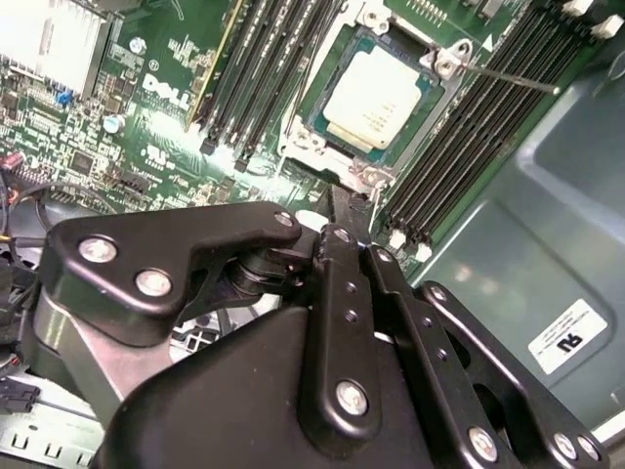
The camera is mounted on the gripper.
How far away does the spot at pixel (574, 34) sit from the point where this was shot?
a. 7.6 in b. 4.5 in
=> a
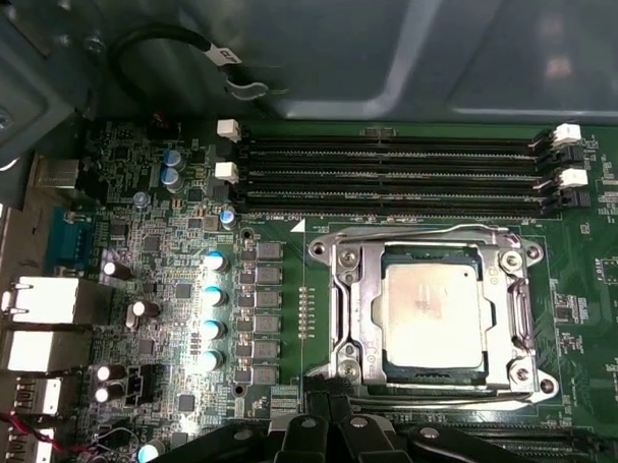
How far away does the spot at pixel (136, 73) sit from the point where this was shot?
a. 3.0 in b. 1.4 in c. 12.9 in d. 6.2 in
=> d
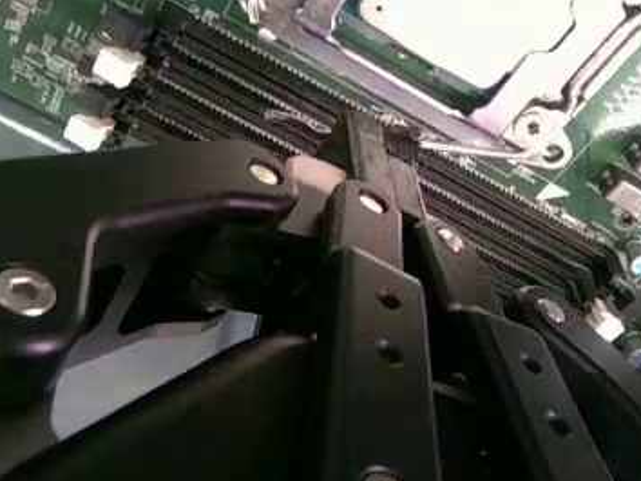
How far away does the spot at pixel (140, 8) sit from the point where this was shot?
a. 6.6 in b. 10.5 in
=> a
